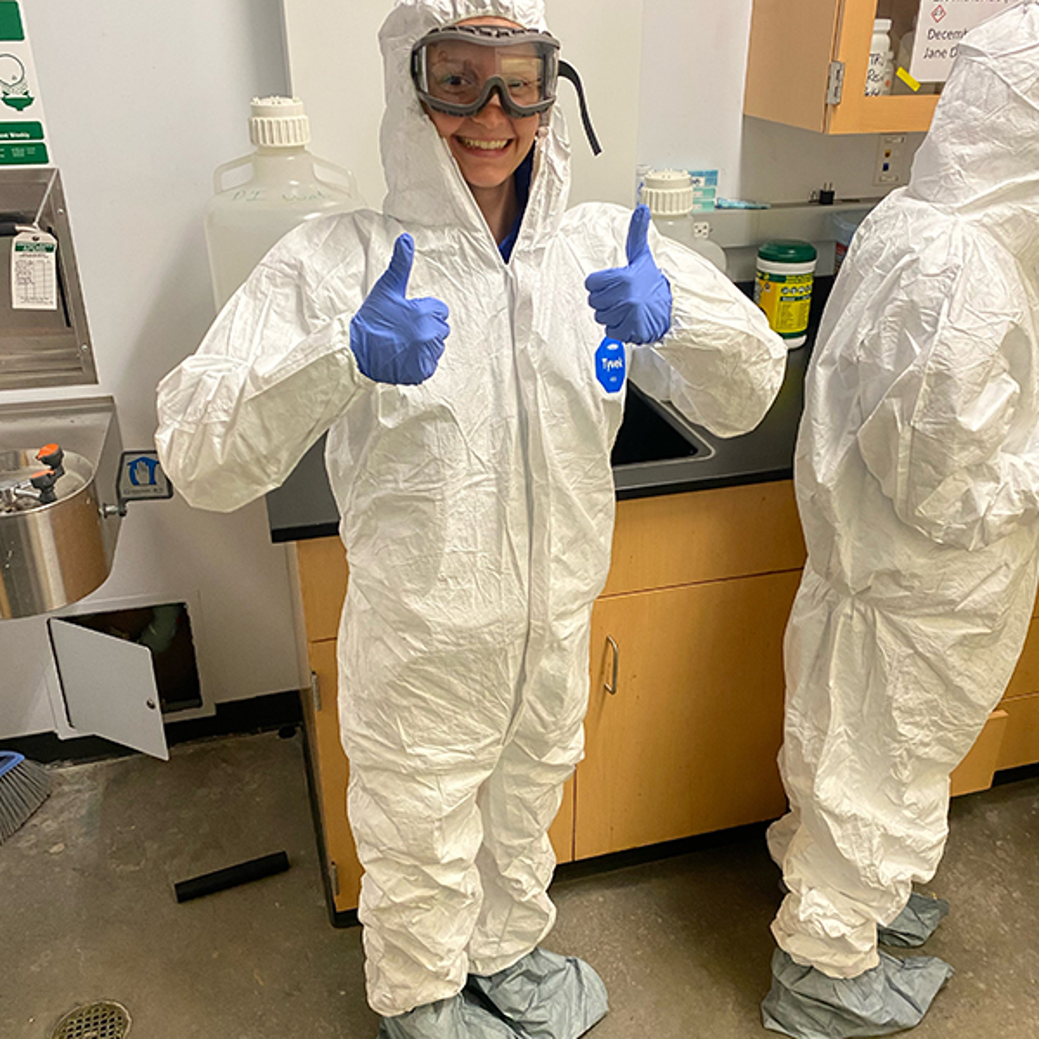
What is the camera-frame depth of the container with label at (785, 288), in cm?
192.7
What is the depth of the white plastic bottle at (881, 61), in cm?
164.6
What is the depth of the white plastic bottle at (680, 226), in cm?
181.9
